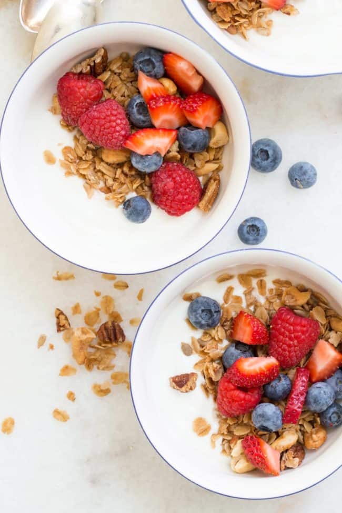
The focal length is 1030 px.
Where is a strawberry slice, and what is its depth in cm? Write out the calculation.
Location: (297, 396)
Opposite edges: (289, 423), (304, 367)
Span in pixels = sqrt((304 - 289)^2 + (423 - 367)^2) = 58 px
Actual span: about 3.1 cm
Depth = focal length * actual span / span in pixels = 1030 * 3.1 / 58 = 55.1 cm
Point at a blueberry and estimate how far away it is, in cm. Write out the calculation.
Location: (204, 312)
Opposite edges: (191, 301), (217, 324)
Span in pixels = sqrt((217 - 191)^2 + (324 - 301)^2) = 35 px
Actual span: about 1.9 cm
Depth = focal length * actual span / span in pixels = 1030 * 1.9 / 35 = 55.9 cm
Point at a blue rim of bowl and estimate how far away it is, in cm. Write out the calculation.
Location: (136, 338)
Opposite edges: (218, 494), (226, 252)
Span in pixels = sqrt((226 - 218)^2 + (494 - 252)^2) = 242 px
Actual span: about 12.7 cm
Depth = focal length * actual span / span in pixels = 1030 * 12.7 / 242 = 54.1 cm
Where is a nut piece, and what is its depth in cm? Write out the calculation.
Location: (210, 192)
Opposite edges: (203, 211), (217, 172)
Span in pixels = sqrt((217 - 203)^2 + (211 - 172)^2) = 41 px
Actual span: about 2.2 cm
Depth = focal length * actual span / span in pixels = 1030 * 2.2 / 41 = 55.3 cm
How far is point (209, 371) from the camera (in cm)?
56.5
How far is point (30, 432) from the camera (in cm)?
60.4
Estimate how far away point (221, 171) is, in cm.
56.3
